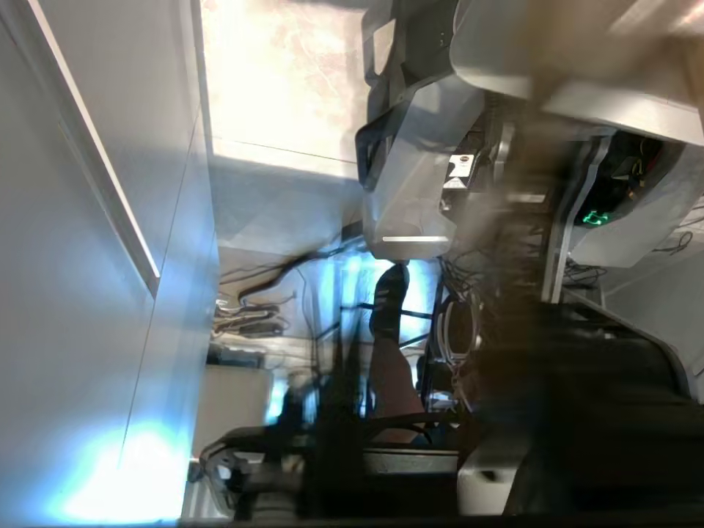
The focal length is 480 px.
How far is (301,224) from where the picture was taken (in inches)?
54.95

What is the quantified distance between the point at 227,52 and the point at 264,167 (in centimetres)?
33.4

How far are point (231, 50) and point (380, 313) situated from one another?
111.5 cm

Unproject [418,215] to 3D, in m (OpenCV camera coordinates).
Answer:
(0.116, -0.085, 0.832)

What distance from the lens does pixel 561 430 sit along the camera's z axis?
16.32 inches

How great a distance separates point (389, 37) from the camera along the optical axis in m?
0.780

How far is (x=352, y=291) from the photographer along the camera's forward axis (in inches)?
71.39

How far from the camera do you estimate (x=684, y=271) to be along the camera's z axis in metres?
1.421

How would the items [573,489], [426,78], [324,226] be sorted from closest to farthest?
[573,489] < [426,78] < [324,226]

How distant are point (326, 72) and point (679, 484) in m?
0.791

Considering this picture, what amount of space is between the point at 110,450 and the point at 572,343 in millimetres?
535

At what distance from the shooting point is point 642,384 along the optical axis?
46.5cm

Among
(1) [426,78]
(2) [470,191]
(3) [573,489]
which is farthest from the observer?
(2) [470,191]

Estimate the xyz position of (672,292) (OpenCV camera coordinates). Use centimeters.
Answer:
(102.8, 9.0, 145.3)

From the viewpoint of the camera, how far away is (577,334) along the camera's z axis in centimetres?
55.3

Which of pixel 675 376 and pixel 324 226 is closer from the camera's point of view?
pixel 675 376

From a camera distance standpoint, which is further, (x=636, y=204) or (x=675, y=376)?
(x=636, y=204)

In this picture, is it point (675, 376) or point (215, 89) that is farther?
point (215, 89)

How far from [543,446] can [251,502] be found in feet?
0.850

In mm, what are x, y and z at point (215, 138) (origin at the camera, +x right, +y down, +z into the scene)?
(-297, -273, 1065)

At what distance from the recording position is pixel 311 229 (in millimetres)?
1420

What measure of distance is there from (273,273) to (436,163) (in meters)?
1.136

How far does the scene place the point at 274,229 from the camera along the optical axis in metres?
1.435
